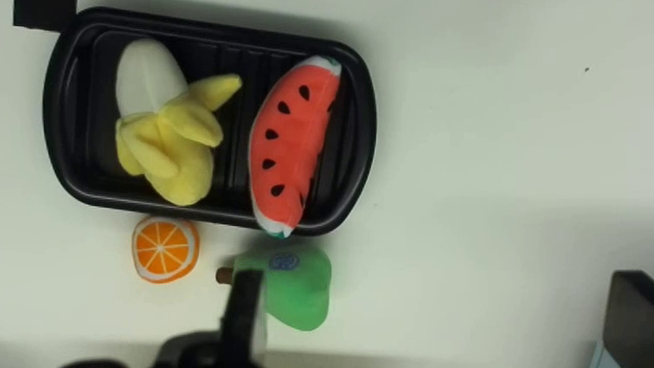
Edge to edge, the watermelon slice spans 5.5 centimeters.
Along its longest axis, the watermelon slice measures 12.9 centimeters.
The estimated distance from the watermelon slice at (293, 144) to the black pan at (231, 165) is 7.6 centimeters.
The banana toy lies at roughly 46.7 centimeters from the camera.
